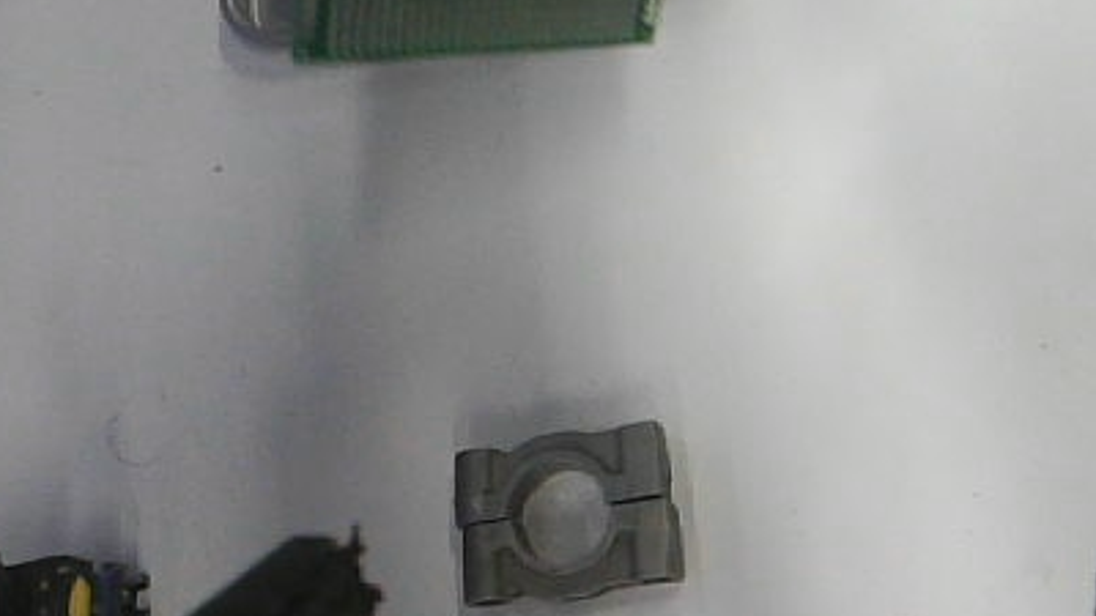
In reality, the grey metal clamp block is 5.2 centimeters wide.
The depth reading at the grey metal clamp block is 33.0 centimeters.
